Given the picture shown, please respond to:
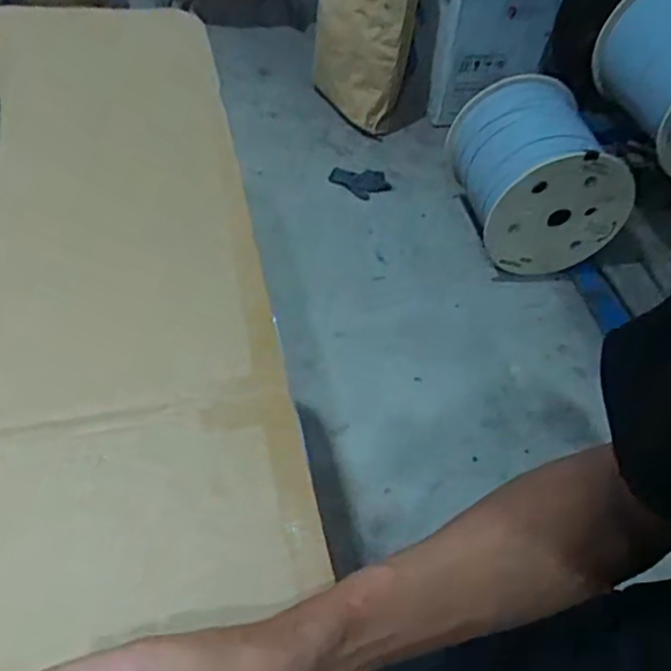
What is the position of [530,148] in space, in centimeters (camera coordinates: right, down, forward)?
(42.7, -40.9, 153.8)

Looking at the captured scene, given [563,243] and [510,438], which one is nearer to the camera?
[510,438]

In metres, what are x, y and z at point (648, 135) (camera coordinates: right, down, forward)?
(0.958, -0.612, 2.154)

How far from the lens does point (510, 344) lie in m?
1.547

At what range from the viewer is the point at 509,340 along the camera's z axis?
1552mm

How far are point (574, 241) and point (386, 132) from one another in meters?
0.710

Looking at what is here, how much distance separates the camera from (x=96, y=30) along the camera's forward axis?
0.892 m

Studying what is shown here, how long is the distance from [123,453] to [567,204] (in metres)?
1.312

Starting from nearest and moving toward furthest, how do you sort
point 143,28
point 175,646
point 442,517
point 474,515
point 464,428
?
1. point 175,646
2. point 474,515
3. point 143,28
4. point 442,517
5. point 464,428

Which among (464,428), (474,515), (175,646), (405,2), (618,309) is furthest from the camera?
(405,2)

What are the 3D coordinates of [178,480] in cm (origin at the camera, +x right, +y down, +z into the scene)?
(-11.1, 10.2, 49.8)

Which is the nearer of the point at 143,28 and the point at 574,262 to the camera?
the point at 143,28

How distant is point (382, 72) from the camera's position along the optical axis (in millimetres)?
1989

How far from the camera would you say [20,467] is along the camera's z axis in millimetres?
481

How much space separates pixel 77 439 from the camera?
0.499m

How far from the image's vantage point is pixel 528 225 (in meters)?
1.592

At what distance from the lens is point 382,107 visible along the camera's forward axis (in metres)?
2.049

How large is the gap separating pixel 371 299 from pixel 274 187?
15.58 inches

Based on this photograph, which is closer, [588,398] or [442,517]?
[442,517]

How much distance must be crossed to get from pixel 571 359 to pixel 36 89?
1.141 metres

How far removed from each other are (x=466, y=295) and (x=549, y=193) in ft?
0.956

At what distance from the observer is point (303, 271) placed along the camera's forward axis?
1.579 metres

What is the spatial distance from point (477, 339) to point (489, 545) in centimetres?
116.7
